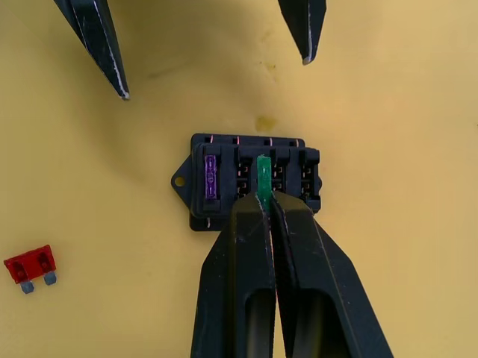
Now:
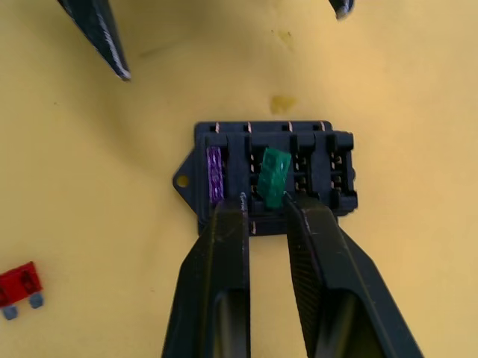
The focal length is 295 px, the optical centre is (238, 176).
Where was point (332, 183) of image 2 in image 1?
[302, 188]
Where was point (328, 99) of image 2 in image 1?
[303, 121]
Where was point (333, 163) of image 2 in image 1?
[304, 173]
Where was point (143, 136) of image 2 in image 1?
[148, 143]
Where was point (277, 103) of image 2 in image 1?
[261, 122]
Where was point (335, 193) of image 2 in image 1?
[303, 197]
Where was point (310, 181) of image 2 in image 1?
[284, 187]
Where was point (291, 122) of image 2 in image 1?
[272, 138]
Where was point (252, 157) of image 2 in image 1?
[239, 165]
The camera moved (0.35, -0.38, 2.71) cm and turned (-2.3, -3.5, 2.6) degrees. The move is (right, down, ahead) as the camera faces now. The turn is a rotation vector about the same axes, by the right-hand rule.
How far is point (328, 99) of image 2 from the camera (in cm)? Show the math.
Same point in image 1: (303, 121)
Lens distortion: small
With the camera's turn undone = (303, 121) rotated by (2.3, 3.5, -2.6) degrees = (320, 104)
Disparity in x = 320 - 328 = -8 px, too small to triangulate
Depth ≈ 14.9 cm
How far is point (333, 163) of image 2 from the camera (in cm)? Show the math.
Same point in image 1: (304, 173)
Lens distortion: small
With the camera's turn undone = (304, 173) rotated by (2.3, 3.5, -2.6) degrees = (323, 158)
Disparity in x = 323 - 333 = -10 px
Pixels from centre = 323 - 238 = 85 px
Depth = (focal length · move right - pixels from centre · move ahead) / disparity = (295 · 0.35 - 85 · 2.71) / (-10) = (103.25 - 230.35) / (-10) = -127.1 / (-10) = 12.7 cm
